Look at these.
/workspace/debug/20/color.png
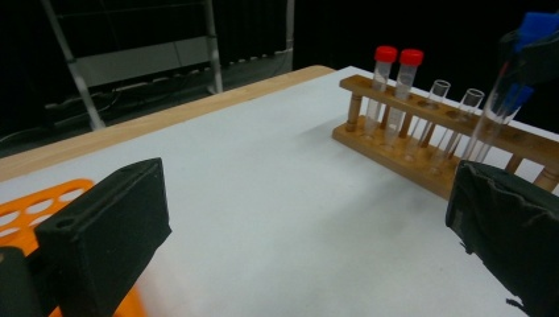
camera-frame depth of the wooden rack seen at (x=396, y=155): 348 millimeters
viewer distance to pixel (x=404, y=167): 332 millimeters
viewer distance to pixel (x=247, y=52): 2437 millimeters
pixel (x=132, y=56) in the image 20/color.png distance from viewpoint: 1545 millimeters
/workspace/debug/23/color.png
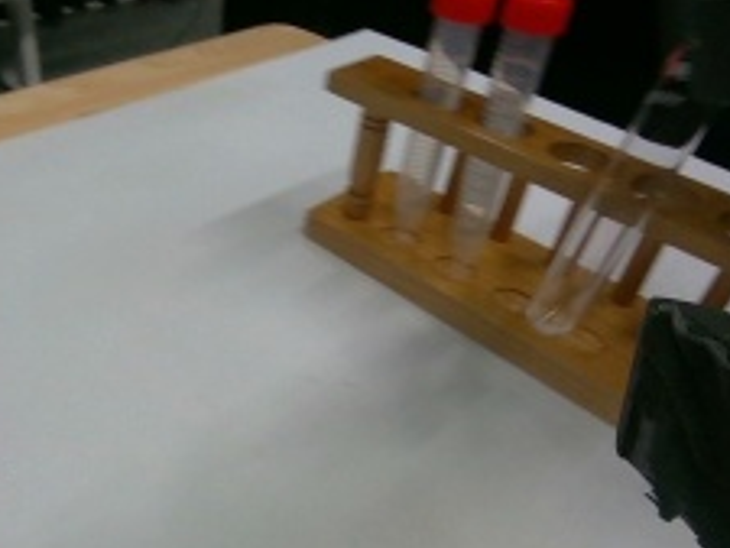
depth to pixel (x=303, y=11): 1333 millimeters
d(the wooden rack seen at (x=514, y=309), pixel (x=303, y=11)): 1154 millimeters
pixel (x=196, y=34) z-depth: 2227 millimeters
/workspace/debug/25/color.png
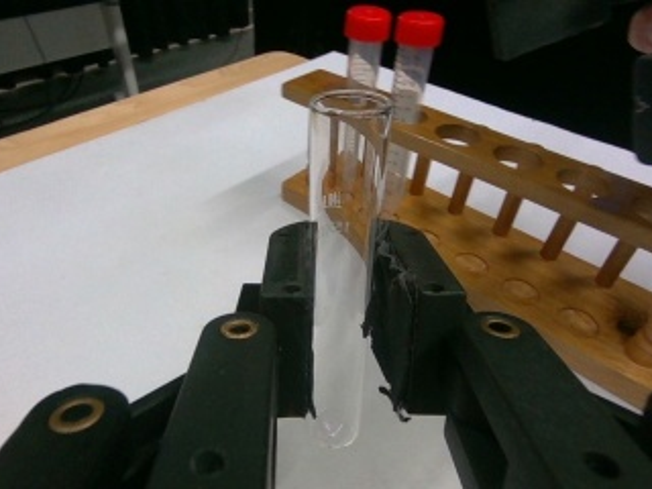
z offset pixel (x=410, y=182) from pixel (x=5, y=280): 56 millimeters
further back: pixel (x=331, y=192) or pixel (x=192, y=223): pixel (x=192, y=223)
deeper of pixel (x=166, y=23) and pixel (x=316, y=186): pixel (x=166, y=23)
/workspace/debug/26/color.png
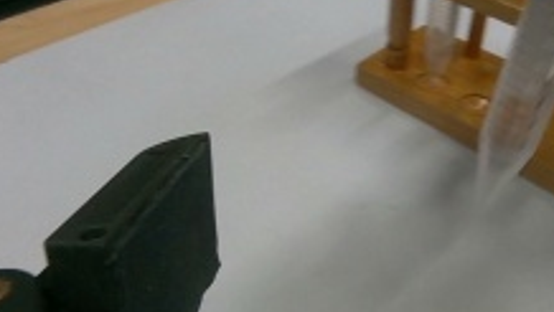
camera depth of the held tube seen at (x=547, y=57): 129 millimeters
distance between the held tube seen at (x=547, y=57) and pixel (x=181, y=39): 292 millimeters
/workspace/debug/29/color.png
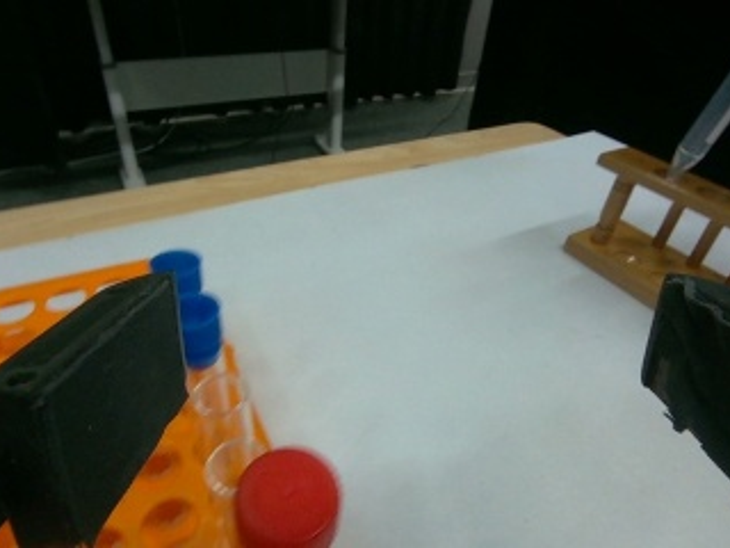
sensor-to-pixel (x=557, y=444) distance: 256 millimeters
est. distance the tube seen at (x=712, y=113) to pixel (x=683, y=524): 232 millimeters
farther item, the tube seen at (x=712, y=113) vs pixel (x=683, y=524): the tube seen at (x=712, y=113)
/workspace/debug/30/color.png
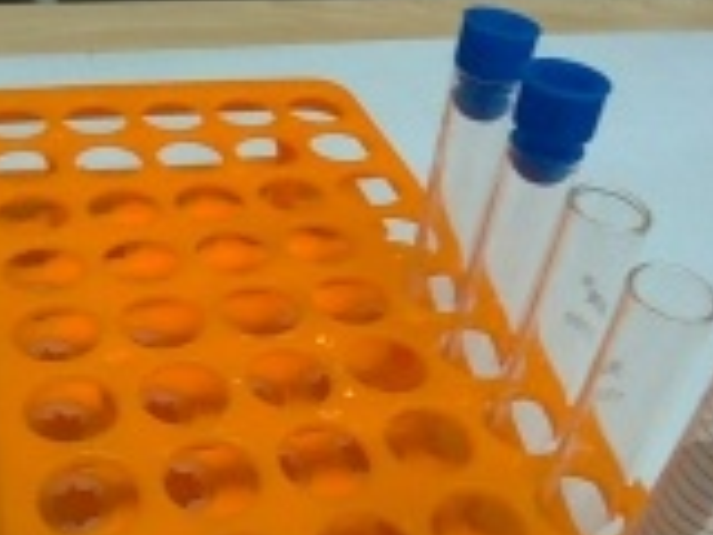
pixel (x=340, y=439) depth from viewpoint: 196 millimeters
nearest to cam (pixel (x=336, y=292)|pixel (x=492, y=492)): pixel (x=492, y=492)
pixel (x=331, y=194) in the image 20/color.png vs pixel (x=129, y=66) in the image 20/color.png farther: pixel (x=129, y=66) in the image 20/color.png
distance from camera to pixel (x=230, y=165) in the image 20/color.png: 353 millimeters
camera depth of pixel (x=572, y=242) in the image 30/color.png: 178 millimeters
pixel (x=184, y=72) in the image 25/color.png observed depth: 2022 millimeters
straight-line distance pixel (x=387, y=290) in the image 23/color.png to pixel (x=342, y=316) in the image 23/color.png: 31 millimeters
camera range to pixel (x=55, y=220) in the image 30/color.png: 244 millimeters
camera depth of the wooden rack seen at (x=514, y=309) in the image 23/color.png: 311 millimeters
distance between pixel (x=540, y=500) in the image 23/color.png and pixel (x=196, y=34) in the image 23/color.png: 2232 millimeters
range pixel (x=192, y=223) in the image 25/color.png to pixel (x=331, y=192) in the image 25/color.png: 236 millimeters
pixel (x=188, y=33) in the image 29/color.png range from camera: 1771 millimeters
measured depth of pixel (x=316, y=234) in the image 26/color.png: 251 millimeters
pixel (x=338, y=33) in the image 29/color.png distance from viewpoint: 1682 millimeters
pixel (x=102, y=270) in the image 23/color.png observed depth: 306 millimeters
